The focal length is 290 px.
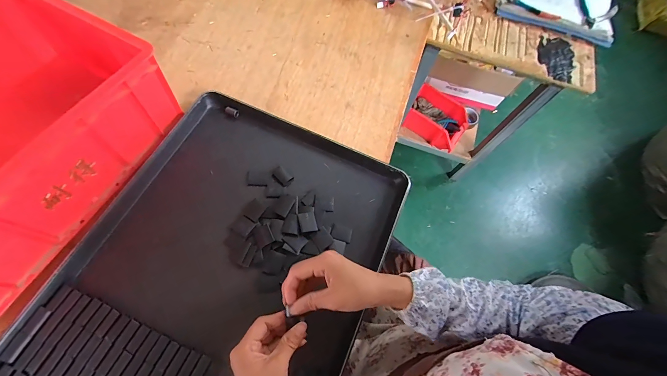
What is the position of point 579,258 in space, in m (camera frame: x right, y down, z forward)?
(1.178, 0.338, 1.414)

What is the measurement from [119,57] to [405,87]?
0.497 m

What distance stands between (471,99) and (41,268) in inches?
55.19

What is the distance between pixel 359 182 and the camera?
0.506 meters

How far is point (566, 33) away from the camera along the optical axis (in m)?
0.812

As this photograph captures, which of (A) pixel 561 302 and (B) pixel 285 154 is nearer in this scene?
(A) pixel 561 302

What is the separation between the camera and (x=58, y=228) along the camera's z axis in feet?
1.334

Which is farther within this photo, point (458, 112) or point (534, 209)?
point (534, 209)

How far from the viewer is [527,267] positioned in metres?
1.322

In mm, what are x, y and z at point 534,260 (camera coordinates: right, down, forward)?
(911, 330, 1334)

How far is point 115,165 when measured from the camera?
44.4 centimetres

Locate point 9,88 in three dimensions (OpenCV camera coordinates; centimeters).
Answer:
(-56.8, -17.4, 51.6)

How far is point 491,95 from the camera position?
4.035 feet

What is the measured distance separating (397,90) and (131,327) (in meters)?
0.587

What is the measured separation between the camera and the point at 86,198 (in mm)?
427

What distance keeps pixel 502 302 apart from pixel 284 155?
14.88 inches

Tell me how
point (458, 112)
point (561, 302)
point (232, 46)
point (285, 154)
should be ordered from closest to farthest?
point (561, 302) → point (285, 154) → point (232, 46) → point (458, 112)

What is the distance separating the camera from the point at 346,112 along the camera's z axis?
566 millimetres

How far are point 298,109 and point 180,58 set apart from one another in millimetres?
256

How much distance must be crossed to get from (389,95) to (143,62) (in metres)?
0.420

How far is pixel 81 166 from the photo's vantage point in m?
0.399

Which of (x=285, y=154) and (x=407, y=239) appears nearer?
(x=285, y=154)

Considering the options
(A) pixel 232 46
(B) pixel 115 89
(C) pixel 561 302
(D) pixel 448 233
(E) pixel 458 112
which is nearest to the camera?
(C) pixel 561 302
